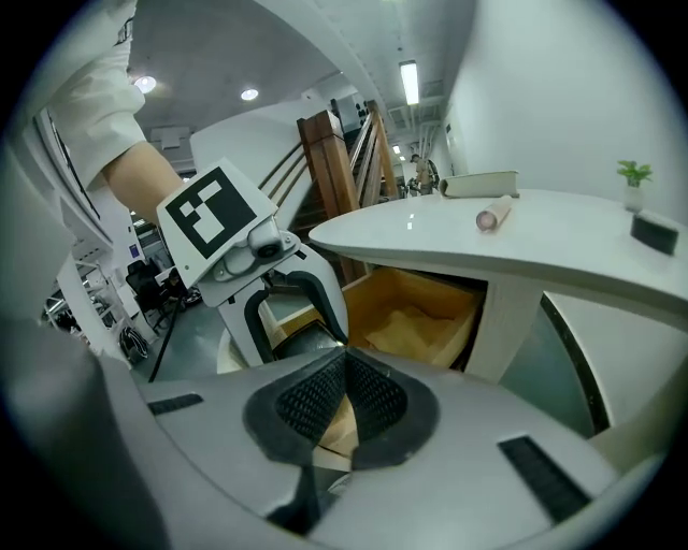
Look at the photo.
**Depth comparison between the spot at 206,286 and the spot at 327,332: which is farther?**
spot at 327,332

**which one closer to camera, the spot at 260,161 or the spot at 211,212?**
spot at 211,212

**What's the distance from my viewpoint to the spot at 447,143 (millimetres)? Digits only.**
2602

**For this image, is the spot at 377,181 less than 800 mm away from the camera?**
no

